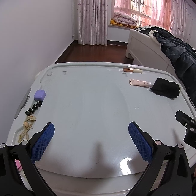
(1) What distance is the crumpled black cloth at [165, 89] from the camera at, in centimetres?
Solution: 26.0
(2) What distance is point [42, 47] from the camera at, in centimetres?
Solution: 60.5
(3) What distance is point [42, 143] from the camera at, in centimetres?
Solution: 6.9
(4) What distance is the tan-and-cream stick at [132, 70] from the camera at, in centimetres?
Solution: 33.7
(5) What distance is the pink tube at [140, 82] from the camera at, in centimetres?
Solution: 29.4
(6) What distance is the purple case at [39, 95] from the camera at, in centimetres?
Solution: 21.8
